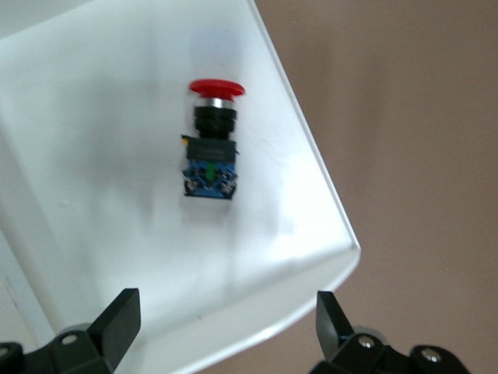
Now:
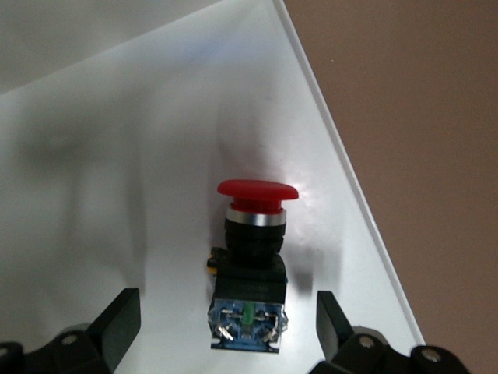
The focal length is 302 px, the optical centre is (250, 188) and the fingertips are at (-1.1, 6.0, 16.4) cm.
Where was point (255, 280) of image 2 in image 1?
[214, 146]
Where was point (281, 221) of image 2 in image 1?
[232, 107]
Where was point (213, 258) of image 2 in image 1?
[186, 135]
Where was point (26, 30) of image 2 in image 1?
out of view
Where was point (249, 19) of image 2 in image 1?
out of view
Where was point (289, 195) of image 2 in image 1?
[239, 90]
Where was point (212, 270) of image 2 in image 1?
[185, 142]
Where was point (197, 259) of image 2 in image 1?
[175, 139]
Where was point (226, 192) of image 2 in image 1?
[195, 87]
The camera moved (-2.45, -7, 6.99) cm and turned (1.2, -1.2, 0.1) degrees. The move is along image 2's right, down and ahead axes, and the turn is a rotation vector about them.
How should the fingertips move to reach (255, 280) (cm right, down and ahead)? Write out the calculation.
Match in image 1: (214, 146)
Lens distortion: small
Without the rotation = (214, 146) rotated by (-1.2, 1.2, -0.1) degrees = (220, 153)
Shift in y = 153 − 280 = -127 px
Pixels from centre = 153 − 188 = -35 px
Depth = (focal length × move down − pixels from centre × move ahead) / shift = (302 × (-7) − (-35) × 6.99) / (-127) = (-2114 − (-244.65)) / (-127) = -1869.35 / (-127) = 14.7 cm
Right of the camera = (x − centre x) × depth / focal length = (255 − 250) × 14.7 / 302 = 0.2 cm
Down from the camera = (y − centre y) × depth / focal length = (280 − 188) × 14.7 / 302 = 4.5 cm
Offset = (right, down, depth) − fingertips = (0.2, 4.5, 14.7) − (-1.1, 6.0, 16.4) = (1.3, -1.5, -1.7) cm
Between the fingers? maybe
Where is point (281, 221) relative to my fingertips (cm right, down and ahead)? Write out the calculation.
Match in image 1: (232, 107)
Lens distortion: small
Without the rotation = (232, 107) rotated by (-1.2, 1.2, -0.1) degrees = (238, 114)
Shift in y = 114 − 221 = -107 px
Pixels from centre = 114 − 188 = -74 px
Depth = (focal length × move down − pixels from centre × move ahead) / shift = (302 × (-7) − (-74) × 6.99) / (-107) = (-2114 − (-517.26)) / (-107) = -1596.74 / (-107) = 14.9 cm
Right of the camera = (x − centre x) × depth / focal length = (281 − 250) × 14.9 / 302 = 1.5 cm
Down from the camera = (y − centre y) × depth / focal length = (221 − 188) × 14.9 / 302 = 1.6 cm
Offset = (right, down, depth) − fingertips = (1.5, 1.6, 14.9) − (-1.1, 6.0, 16.4) = (2.6, -4.4, -1.5) cm
Between the fingers? no
